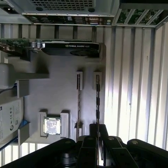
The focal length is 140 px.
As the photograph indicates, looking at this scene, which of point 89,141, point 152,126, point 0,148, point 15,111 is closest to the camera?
point 89,141

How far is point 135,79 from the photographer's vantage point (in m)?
0.281

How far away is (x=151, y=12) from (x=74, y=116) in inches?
9.20

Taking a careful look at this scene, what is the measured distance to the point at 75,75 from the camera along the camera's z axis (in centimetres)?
28.4

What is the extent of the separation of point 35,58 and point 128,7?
0.664 ft

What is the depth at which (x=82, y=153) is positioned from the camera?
0.291 feet

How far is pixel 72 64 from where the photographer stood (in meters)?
0.283

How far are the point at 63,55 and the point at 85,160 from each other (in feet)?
0.693

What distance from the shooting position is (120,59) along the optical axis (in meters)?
0.280

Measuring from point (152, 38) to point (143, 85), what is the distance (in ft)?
0.320

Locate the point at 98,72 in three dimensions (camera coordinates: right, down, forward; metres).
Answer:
(0.030, -0.023, 0.275)

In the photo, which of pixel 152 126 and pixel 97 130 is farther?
pixel 152 126

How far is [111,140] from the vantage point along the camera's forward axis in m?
0.114

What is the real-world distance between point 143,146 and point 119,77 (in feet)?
0.645

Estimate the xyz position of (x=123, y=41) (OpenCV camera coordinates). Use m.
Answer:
(0.080, -0.086, 0.277)

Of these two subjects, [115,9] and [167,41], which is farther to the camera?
[167,41]

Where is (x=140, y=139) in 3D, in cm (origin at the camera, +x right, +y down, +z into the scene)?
(12.1, 11.8, 29.0)

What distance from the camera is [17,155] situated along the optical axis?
315mm

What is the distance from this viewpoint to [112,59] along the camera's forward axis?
0.281 m

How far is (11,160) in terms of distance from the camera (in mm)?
318

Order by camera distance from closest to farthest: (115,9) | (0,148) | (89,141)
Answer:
1. (89,141)
2. (115,9)
3. (0,148)

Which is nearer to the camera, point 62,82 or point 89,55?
point 89,55

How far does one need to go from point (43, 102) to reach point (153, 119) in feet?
0.770
